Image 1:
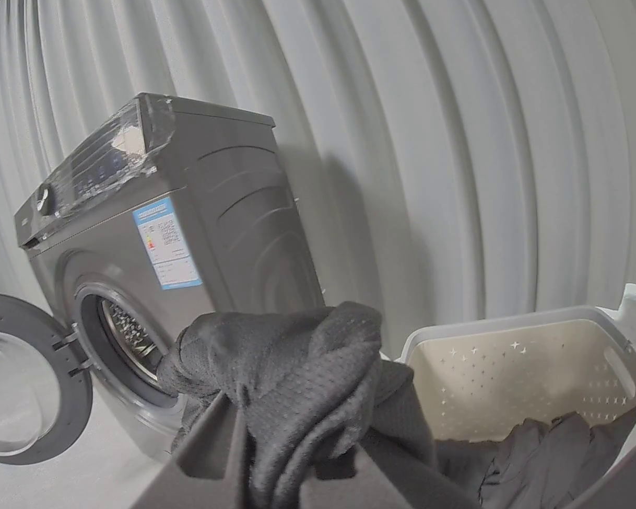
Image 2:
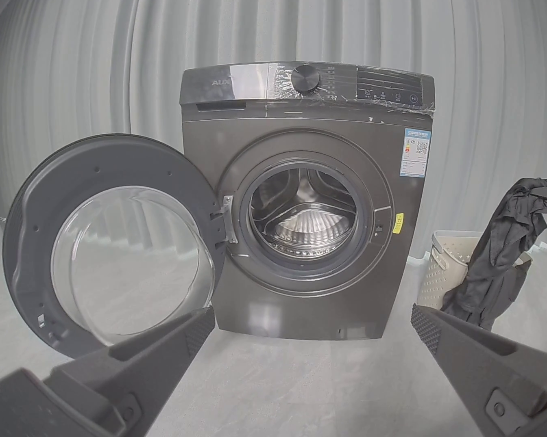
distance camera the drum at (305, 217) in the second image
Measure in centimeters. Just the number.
82.3
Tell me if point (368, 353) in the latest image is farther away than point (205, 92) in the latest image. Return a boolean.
true
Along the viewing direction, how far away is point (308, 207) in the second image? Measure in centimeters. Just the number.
81.0
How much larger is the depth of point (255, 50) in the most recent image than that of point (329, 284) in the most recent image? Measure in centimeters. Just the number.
24.3
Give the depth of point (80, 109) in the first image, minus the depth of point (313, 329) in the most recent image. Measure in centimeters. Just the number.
12.3
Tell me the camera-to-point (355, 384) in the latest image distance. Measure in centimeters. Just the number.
53.2
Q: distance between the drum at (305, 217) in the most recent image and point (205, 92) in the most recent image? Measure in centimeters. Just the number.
55.9
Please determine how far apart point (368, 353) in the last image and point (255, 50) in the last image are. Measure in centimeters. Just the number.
135.1
